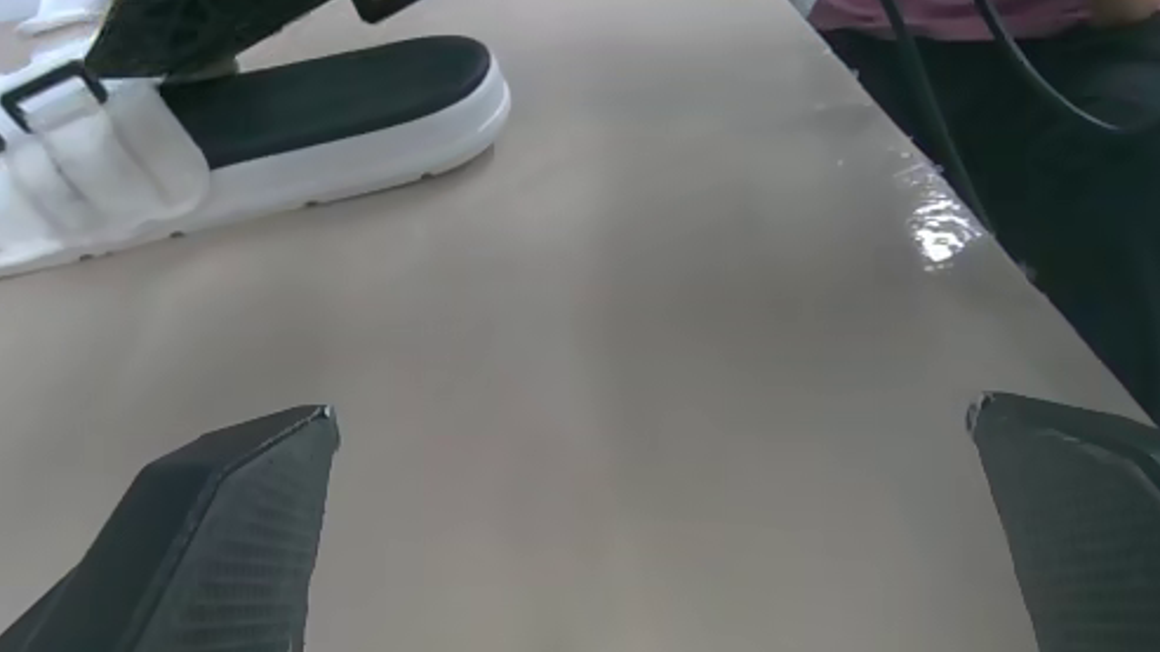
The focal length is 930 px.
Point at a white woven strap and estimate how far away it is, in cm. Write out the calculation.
Location: (64, 161)
Opposite edges: (27, 72), (65, 249)
Apparent size = sqrt((65 - 27)**2 + (249 - 72)**2) = 181 px
Physical size ~ 5.2 cm
Depth = focal length * physical size / apparent size = 930 * 5.2 / 181 = 26.7 cm
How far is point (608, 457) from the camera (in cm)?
21.2
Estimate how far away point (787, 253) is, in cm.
26.7
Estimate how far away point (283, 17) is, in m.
0.257
